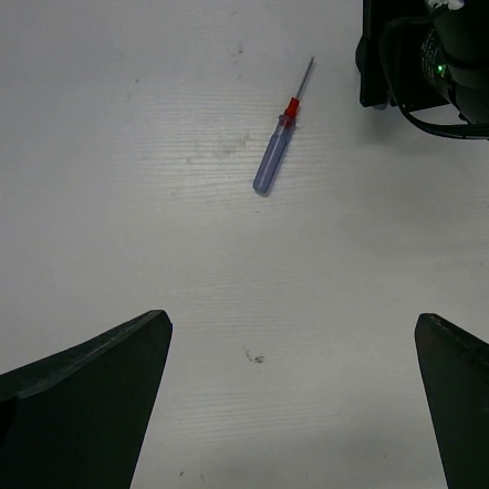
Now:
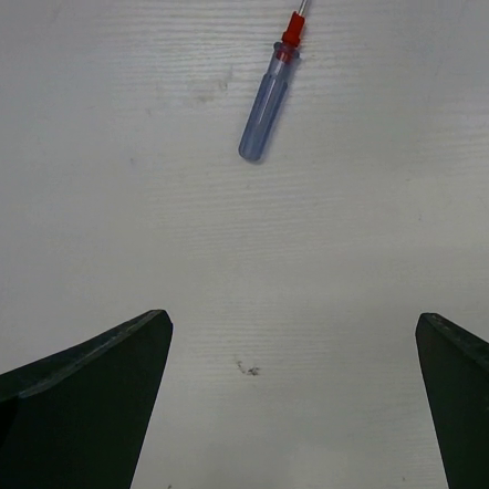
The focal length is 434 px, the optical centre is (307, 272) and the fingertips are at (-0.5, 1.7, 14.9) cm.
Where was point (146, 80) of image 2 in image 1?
[188, 139]
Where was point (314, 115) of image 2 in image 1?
[306, 163]
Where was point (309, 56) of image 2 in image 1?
[302, 125]
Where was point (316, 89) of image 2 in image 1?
[308, 146]
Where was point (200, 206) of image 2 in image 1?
[222, 226]
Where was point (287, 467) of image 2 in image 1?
[286, 449]
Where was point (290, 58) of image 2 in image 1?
[289, 125]
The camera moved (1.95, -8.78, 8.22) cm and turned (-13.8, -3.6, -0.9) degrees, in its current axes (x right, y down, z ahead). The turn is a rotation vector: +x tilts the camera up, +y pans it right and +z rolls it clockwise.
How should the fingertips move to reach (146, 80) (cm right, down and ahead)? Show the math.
Match in image 1: (188, 139)
Lens distortion: small
Without the rotation = (188, 139) rotated by (13.8, 3.6, 0.9) degrees = (209, 14)
Parallax in y = 14 - 80 = -66 px
Pixels from centre = 14 - 272 = -258 px
Depth = (focal length * move down - pixels from centre * move ahead) / parallax = (434 * (-8.78) - (-258) * 8.22) / (-66) = (-3810.52 - (-2120.76)) / (-66) = -1689.76 / (-66) = 25.6 cm
Right of the camera: about -9.6 cm
Down from the camera: about -11.5 cm
From the fingertips = (right, down, depth) - fingertips = (-9.6, -11.5, 25.6) - (-0.5, 1.7, 14.9) = (-9.1, -13.2, 10.7) cm
Is that point where the fingertips would close? no
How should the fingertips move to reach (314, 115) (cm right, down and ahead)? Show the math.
Match in image 1: (306, 163)
Lens distortion: small
Without the rotation = (306, 163) rotated by (13.8, 3.6, 0.9) degrees = (337, 42)
Parallax in y = 42 - 115 = -73 px
Pixels from centre = 42 - 272 = -230 px
Depth = (focal length * move down - pixels from centre * move ahead) / parallax = (434 * (-8.78) - (-230) * 8.22) / (-73) = (-3810.52 - (-1890.6)) / (-73) = -1919.92 / (-73) = 26.3 cm
Right of the camera = (x - centre x) * depth / focal length = (314 - 307) * 26.3 / 434 = 0.4 cm
Down from the camera = (y - centre y) * depth / focal length = (115 - 272) * 26.3 / 434 = -9.5 cm
From the fingertips = (right, down, depth) - fingertips = (0.4, -9.5, 26.3) - (-0.5, 1.7, 14.9) = (0.9, -11.2, 11.4) cm
Is that point where the fingertips would close? no
